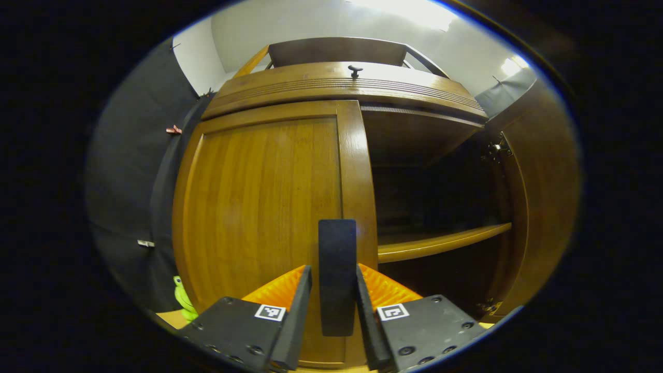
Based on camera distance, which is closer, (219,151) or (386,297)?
(386,297)

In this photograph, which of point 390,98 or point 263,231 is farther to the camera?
point 390,98

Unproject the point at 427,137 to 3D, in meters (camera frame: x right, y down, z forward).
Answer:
(0.197, -0.117, 0.277)

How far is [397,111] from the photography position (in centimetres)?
20.7

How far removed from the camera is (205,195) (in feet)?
0.560

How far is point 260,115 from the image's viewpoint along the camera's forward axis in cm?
19.3

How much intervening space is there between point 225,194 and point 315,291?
15.9cm

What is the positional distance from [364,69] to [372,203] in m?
0.267

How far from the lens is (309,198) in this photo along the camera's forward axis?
16.4cm

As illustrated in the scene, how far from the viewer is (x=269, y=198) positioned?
16.6cm

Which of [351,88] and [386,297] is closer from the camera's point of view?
[386,297]

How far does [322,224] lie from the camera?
0.128m

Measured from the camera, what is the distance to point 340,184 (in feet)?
0.545

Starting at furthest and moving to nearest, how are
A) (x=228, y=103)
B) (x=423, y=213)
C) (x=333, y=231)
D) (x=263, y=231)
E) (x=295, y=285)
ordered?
(x=423, y=213), (x=228, y=103), (x=263, y=231), (x=333, y=231), (x=295, y=285)

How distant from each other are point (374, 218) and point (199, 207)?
0.214 m

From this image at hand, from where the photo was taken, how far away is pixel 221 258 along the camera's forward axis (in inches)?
5.92

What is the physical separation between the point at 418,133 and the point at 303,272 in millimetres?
311

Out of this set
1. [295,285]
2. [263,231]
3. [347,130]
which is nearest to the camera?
[295,285]

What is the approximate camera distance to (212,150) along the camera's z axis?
187mm

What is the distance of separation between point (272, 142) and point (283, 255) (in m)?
0.145

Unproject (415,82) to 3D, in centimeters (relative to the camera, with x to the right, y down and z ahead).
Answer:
(15.3, -21.4, 20.9)

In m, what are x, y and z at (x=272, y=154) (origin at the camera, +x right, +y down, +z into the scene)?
(-0.066, -0.045, 0.179)

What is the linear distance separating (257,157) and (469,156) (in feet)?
1.345
